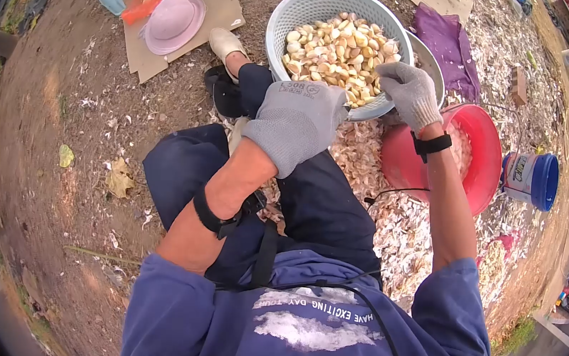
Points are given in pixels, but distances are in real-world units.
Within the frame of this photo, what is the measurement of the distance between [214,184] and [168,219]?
0.13 metres

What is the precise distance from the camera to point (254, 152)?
0.22 meters

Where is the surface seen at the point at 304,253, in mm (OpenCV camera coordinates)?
(38, 147, 408)

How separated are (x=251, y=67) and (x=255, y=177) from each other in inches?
19.58

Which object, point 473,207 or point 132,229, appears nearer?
point 473,207

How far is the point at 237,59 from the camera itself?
24.84 inches

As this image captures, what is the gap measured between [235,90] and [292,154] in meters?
0.57

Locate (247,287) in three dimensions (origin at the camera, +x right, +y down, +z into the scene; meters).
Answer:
(-0.072, 0.211, 0.380)

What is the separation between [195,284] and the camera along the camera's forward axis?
24.4 centimetres

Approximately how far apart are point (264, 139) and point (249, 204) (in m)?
0.12

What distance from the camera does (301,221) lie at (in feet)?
1.40

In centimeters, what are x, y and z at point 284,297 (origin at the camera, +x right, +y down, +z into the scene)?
(-0.1, 16.0, 26.3)

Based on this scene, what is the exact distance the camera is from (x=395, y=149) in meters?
0.66

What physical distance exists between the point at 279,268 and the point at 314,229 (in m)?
0.10

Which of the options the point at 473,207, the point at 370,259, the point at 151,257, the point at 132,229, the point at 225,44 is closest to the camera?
the point at 151,257

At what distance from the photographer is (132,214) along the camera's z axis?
81.5 cm

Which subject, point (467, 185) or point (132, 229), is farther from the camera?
point (132, 229)

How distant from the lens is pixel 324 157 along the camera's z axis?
41.8 centimetres

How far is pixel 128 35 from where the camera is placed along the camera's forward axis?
0.66 meters

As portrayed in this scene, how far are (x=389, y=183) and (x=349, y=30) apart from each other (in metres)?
0.58

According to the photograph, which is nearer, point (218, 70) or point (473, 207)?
point (473, 207)

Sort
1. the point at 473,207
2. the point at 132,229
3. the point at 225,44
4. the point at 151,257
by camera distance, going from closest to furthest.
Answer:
the point at 151,257
the point at 473,207
the point at 225,44
the point at 132,229

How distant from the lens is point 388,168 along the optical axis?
28.38 inches
